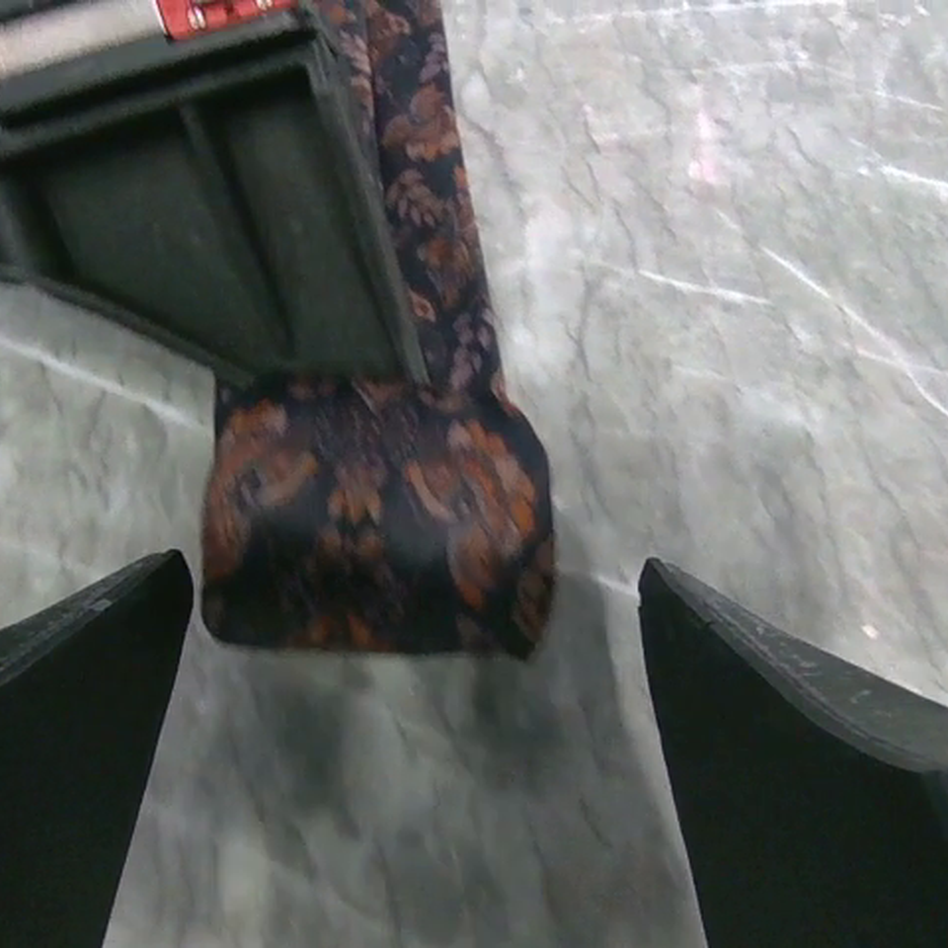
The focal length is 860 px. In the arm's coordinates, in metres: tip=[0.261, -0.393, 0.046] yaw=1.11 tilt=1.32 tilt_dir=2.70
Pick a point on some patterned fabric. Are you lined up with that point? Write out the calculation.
Patterned fabric: pixel (382, 492)
Going straight down, the gripper lands at: (411, 579)
Error right in the image ≈ -0.002 m
Error up in the image ≈ 0.007 m
Image right, in the arm's axes = (cos(yaw), sin(yaw)) = (cos(1.11), sin(1.11)) = (0.445, 0.896)
Image up, in the arm's axes = (-sin(yaw), cos(yaw)) = (-0.896, 0.445)
Move = error right · image right + error up · image up = -0.002 · (0.445, 0.896) + 0.007 · (-0.896, 0.445) = (-0.007, 0.001) m
New position = tip + move = (0.261, -0.393) + (-0.007, 0.001) = (0.254, -0.392) m
Distance to move = √((-0.007)² + 0.001²) = 0.007 m
Lined up (within 0.02 m)? 0.007 < 0.02, so yes
